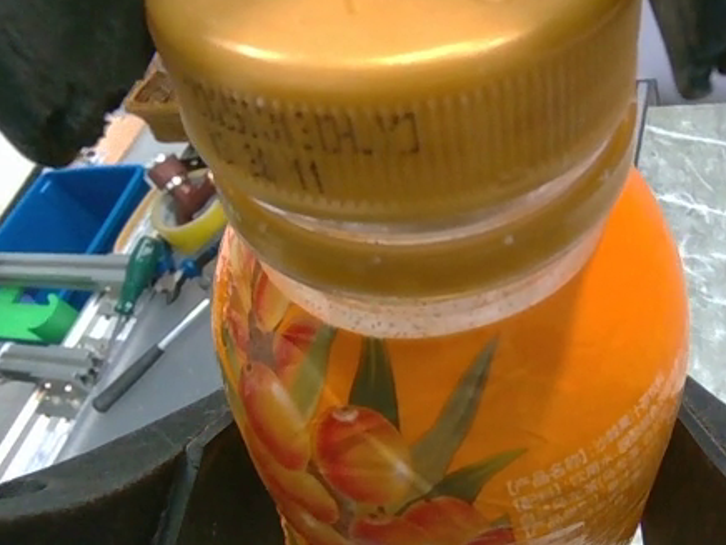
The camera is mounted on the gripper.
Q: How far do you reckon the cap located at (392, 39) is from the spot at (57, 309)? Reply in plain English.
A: Roughly 89.9 cm in a straight line.
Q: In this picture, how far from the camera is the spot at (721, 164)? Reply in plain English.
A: Approximately 62.0 cm.
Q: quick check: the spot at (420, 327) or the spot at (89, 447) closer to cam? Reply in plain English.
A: The spot at (420, 327), I think.
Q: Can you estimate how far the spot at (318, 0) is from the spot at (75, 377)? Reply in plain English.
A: About 79.9 cm apart.
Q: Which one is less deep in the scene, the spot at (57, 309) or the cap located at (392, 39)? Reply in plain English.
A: The cap located at (392, 39).
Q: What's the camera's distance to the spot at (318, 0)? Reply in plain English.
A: Somewhere near 5.2 cm.
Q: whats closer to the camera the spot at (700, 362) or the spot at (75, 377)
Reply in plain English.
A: Looks like the spot at (700, 362).
